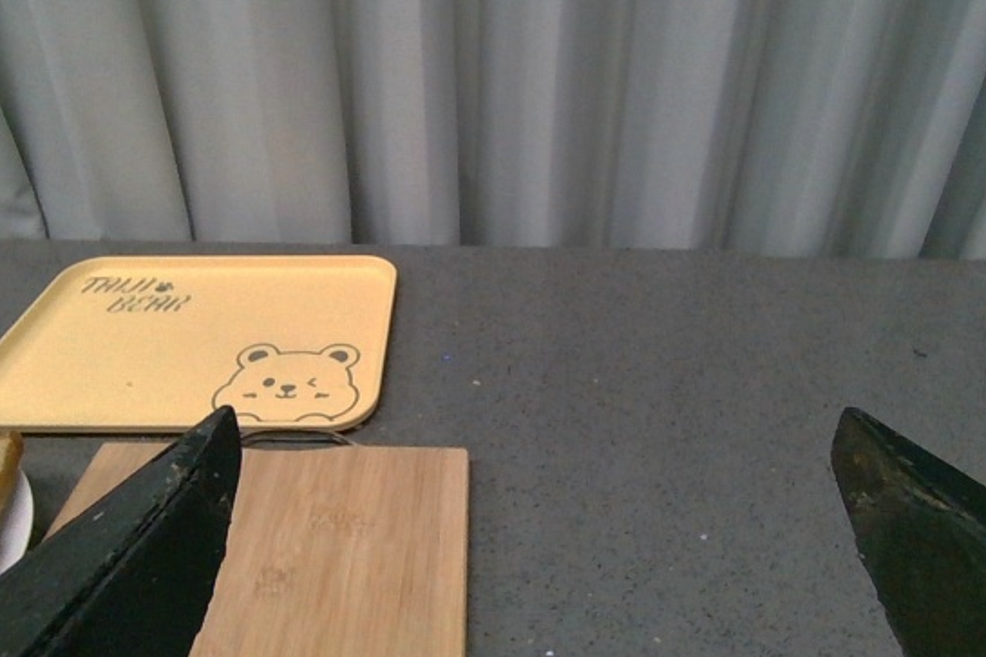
Measured in the wrist cam image, the bamboo cutting board at column 342, row 572's vertical distance from the end effector's aim line is 27 centimeters down.
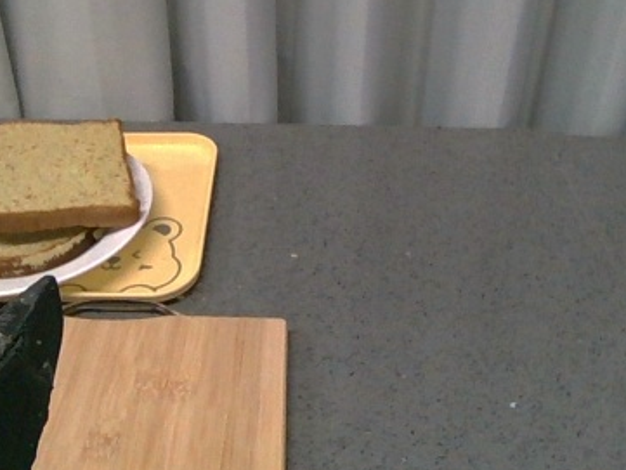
Measured in the wrist cam image, the bamboo cutting board at column 163, row 436's vertical distance from the end effector's aim line is 27 centimeters down.
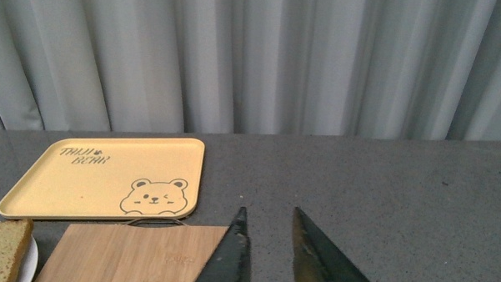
Measured in the wrist cam image, the bamboo cutting board at column 112, row 279's vertical distance from the end effector's aim line is 27 centimeters down.
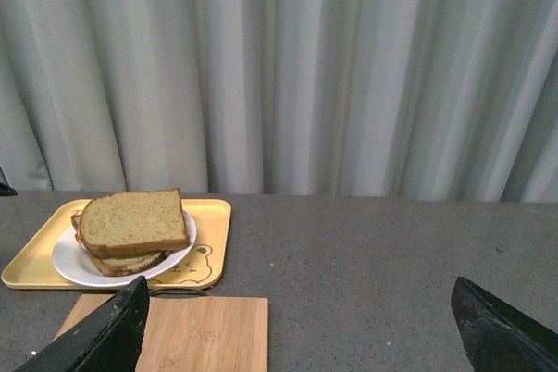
Measured in the wrist cam image, the bamboo cutting board at column 203, row 361's vertical distance from the end effector's aim line is 27 centimeters down.
